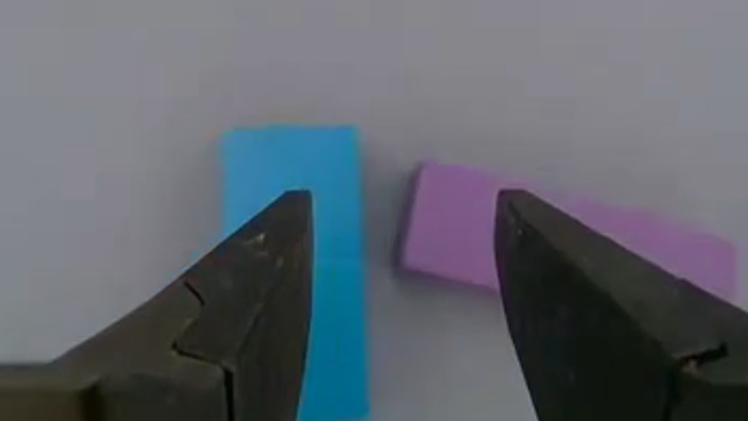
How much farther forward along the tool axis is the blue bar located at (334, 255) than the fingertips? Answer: Approximately 1 in.
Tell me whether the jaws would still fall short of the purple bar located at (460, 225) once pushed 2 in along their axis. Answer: No.
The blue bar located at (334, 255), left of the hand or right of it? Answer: Left.
